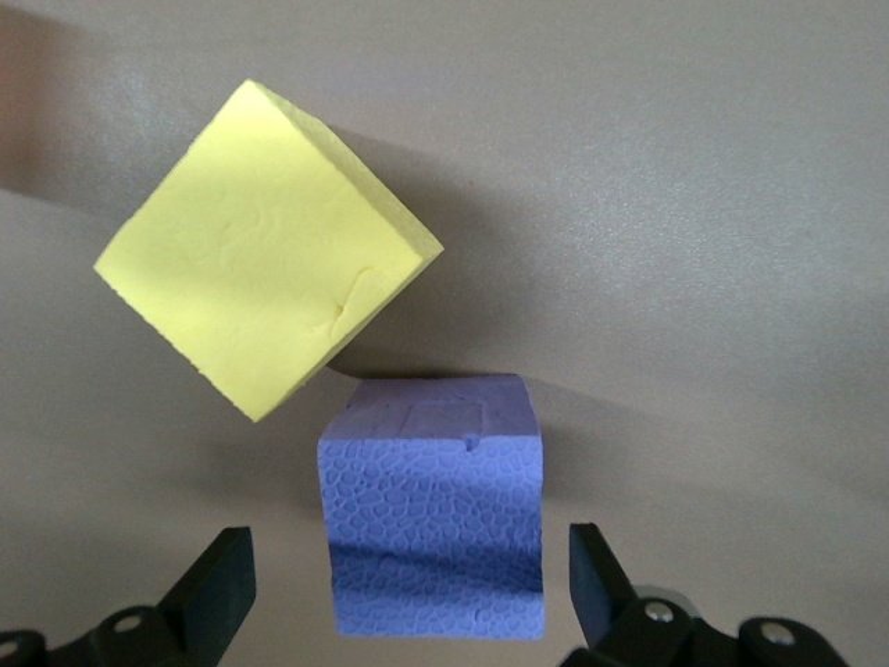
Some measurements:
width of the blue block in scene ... 5.6 centimetres
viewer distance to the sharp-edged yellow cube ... 13.0 centimetres
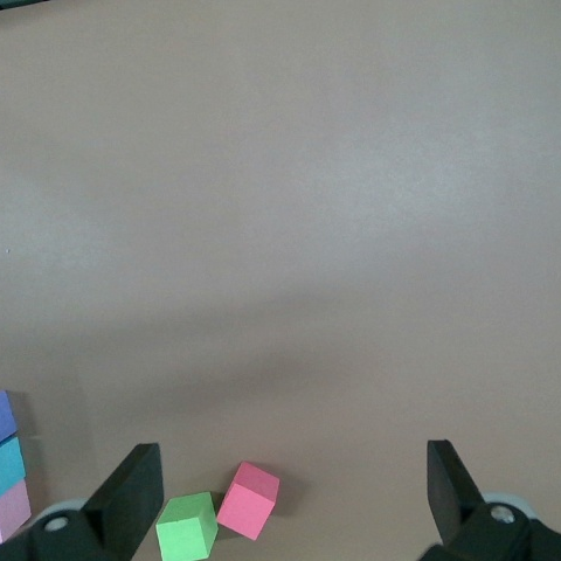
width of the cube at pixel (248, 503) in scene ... 5.9 centimetres
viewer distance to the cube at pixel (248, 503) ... 58.2 centimetres
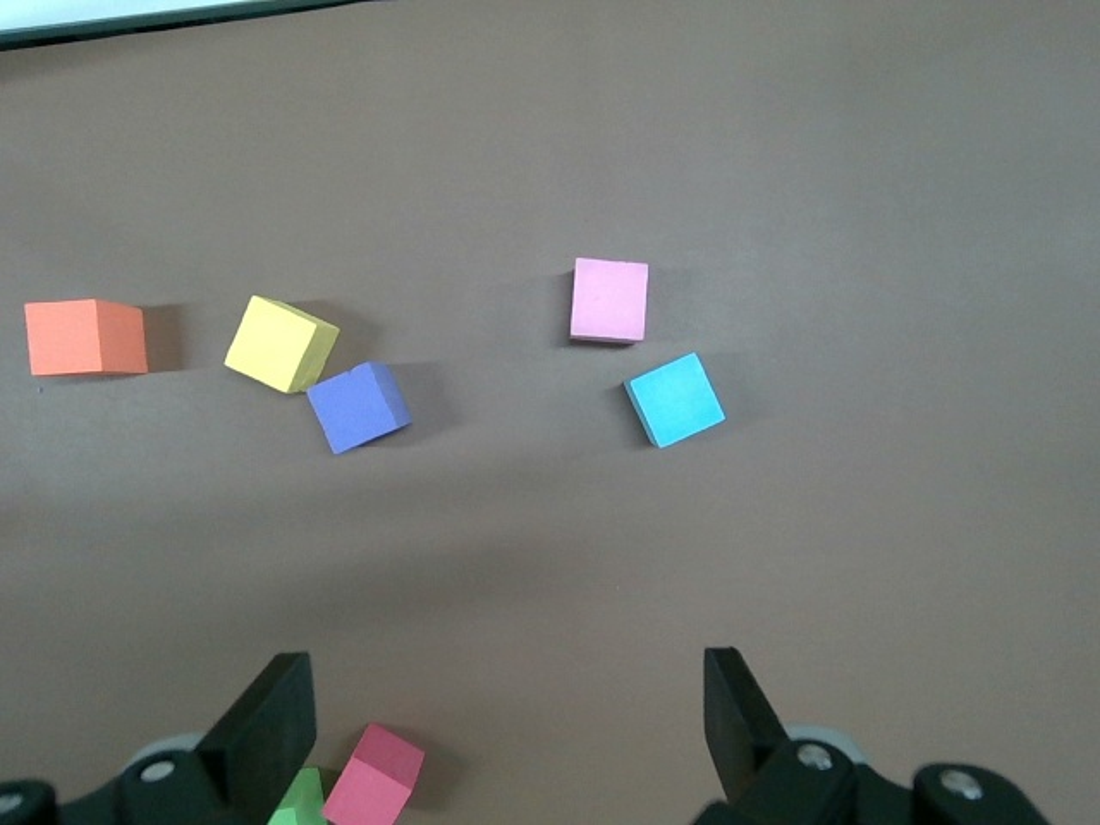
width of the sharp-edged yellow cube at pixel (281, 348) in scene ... 7.5 centimetres
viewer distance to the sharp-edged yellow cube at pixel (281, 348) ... 54.3 centimetres
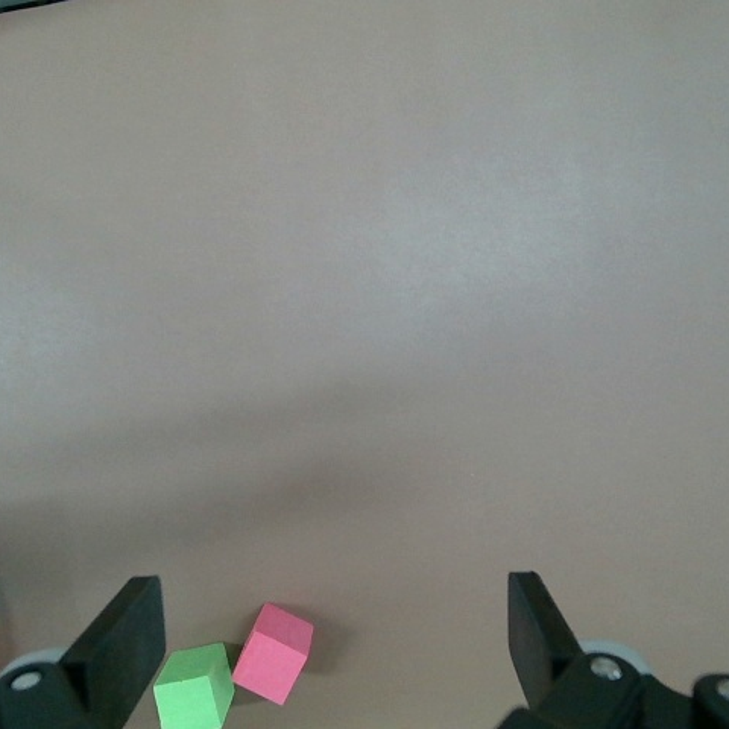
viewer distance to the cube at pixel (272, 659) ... 58.5 centimetres
